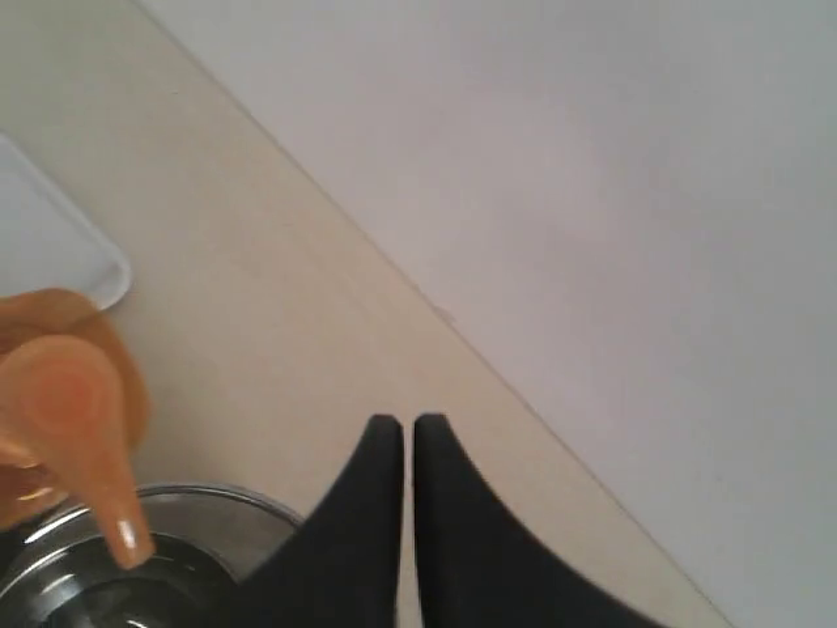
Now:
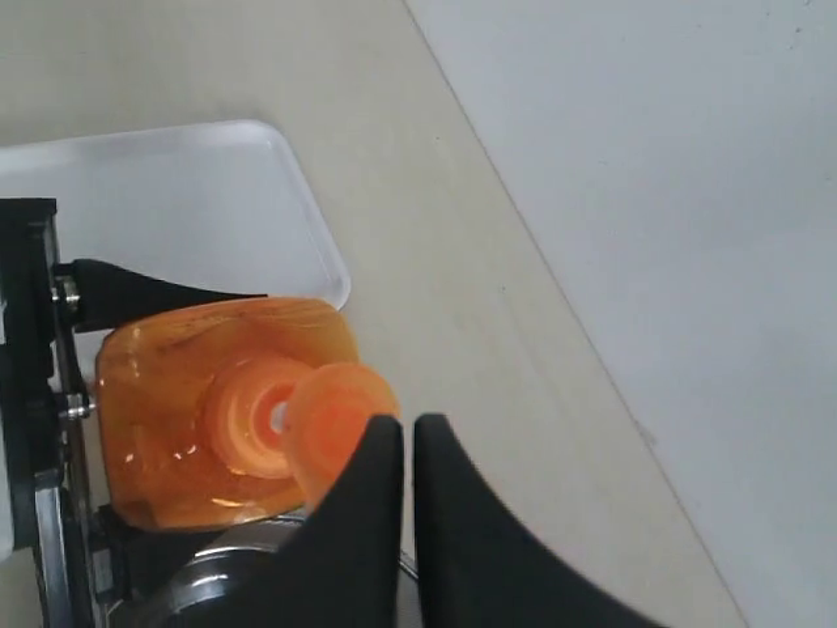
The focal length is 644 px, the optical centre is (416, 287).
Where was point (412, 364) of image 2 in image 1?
[217, 322]
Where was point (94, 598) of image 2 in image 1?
out of view
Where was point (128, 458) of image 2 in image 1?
out of view
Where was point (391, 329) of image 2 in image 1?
[186, 295]
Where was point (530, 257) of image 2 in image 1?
[305, 188]
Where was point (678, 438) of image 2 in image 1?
[468, 310]
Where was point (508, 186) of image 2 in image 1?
[265, 125]
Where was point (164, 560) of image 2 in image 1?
out of view
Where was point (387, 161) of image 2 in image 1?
[132, 130]
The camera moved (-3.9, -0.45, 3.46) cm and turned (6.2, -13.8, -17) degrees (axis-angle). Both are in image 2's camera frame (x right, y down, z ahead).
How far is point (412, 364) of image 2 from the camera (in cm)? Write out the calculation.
Match in image 1: (217, 322)
Lens distortion: small
Without the rotation = (217, 322) rotated by (-6.2, 13.8, 17) degrees = (364, 353)
Disparity in x = 364 - 412 = -48 px
Pixels from centre = 364 - 416 = -52 px
Depth = (focal length · move right - pixels from centre · move ahead) / disparity = (644 · (-3.9) - (-52) · 3.46) / (-48) = (-2511.6 - (-179.92)) / (-48) = -2331.68 / (-48) = 48.6 cm
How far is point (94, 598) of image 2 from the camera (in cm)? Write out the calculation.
Match in image 1: out of view, so can't triangulate
Depth by eye ≈ 22.3 cm
